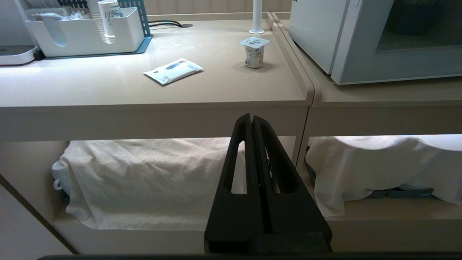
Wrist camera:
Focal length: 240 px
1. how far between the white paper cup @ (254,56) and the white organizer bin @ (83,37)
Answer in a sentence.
I'd say 50.9cm.
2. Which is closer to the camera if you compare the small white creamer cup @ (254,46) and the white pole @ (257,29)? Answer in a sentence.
It's the small white creamer cup.
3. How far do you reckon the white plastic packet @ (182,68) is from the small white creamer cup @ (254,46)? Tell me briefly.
Somewhere around 19.4cm.
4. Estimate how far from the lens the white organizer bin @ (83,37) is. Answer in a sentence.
The depth is 68.6cm.
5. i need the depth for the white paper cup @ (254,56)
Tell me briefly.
Maybe 59.8cm.
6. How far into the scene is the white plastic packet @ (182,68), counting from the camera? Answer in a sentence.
I'd estimate 61.2cm.
